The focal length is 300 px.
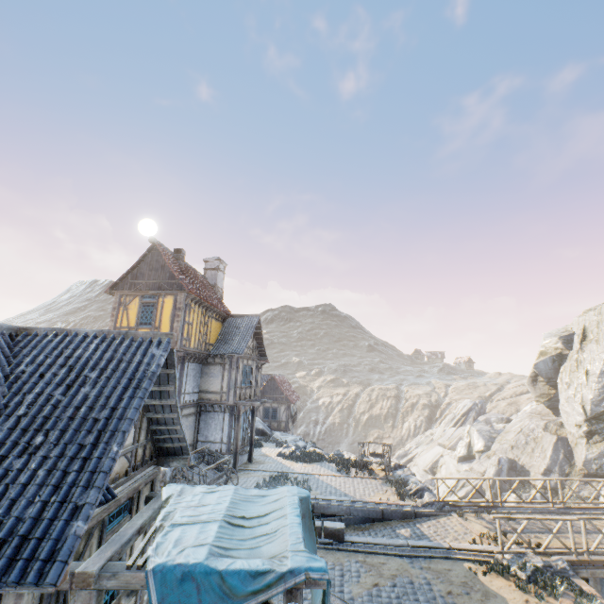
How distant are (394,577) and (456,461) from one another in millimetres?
35552

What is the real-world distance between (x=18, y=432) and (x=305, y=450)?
21889mm

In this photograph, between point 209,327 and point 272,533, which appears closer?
point 272,533

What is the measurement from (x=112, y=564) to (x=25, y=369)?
356cm

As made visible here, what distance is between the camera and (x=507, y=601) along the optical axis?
8.12 metres

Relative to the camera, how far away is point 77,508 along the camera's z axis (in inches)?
149

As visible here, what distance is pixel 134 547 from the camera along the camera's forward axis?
6.28 meters

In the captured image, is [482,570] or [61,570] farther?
[482,570]

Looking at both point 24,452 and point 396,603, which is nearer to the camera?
point 24,452

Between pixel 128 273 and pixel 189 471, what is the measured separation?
11202 millimetres

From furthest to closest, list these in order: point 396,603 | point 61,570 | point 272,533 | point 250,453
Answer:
point 250,453, point 396,603, point 272,533, point 61,570

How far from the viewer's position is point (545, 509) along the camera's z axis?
13906 millimetres

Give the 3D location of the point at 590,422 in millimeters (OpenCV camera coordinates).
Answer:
(23494, 9805, 24609)

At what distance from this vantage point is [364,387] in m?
77.6

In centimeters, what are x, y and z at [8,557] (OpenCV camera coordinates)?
(-322, 279, 330)

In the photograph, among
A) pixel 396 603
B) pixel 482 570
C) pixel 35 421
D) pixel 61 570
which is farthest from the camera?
pixel 482 570

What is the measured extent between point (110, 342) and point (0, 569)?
3543mm

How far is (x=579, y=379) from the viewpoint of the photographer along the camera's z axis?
2669 centimetres

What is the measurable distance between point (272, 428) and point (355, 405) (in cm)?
3860

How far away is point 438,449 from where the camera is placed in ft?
139

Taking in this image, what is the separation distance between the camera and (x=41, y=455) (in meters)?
4.24

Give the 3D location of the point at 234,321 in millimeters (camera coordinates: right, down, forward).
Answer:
(-4849, 1390, 21703)

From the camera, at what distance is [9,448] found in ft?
14.1
